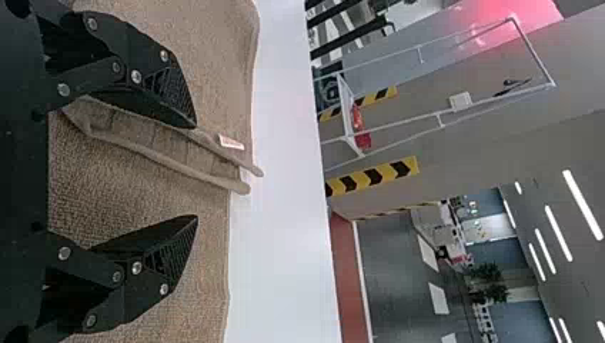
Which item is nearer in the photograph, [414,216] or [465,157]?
[465,157]

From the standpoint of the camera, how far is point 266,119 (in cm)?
39.3

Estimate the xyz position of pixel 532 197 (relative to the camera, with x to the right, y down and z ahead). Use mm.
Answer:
(5807, 713, 7897)

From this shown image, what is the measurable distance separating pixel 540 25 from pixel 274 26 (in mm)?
2309

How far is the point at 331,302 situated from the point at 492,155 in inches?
77.11

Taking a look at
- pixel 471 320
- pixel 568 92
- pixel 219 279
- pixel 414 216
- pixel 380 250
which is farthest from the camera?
pixel 471 320

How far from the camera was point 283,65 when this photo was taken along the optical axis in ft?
1.602

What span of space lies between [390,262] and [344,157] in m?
2.214

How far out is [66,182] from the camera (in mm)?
165

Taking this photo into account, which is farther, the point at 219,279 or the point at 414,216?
the point at 414,216

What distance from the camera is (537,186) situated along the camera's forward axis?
733.6 cm

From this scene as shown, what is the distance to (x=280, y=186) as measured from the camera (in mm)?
376

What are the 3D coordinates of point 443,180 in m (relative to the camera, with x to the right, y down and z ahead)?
(0.986, 0.077, 2.243)

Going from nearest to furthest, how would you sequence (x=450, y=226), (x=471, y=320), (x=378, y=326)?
1. (x=378, y=326)
2. (x=450, y=226)
3. (x=471, y=320)

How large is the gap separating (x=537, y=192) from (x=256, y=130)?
29.775 feet

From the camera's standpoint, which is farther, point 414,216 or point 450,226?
point 450,226

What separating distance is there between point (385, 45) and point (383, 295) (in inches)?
98.52

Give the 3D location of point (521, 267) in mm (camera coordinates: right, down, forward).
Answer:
(8011, 3651, 11471)

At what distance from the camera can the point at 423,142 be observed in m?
2.049

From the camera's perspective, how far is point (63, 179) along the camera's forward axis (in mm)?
164

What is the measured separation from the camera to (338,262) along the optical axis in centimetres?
257.0

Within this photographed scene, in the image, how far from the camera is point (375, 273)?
10.830 feet

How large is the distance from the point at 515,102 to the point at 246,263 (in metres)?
2.069
